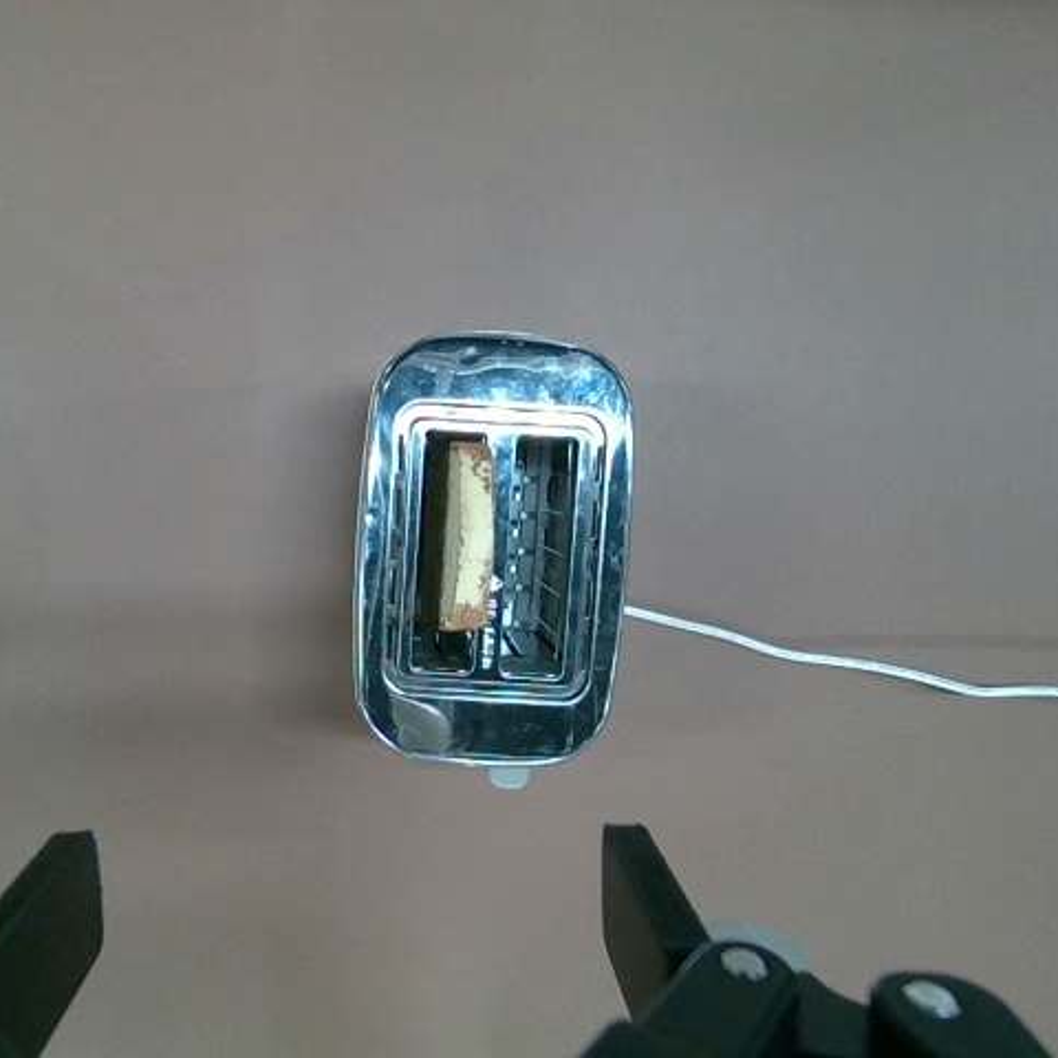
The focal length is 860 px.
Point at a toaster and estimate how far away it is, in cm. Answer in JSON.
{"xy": [499, 446], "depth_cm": 48.3}
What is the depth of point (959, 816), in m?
0.68
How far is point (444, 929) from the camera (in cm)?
68.6
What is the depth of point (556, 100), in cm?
64.3
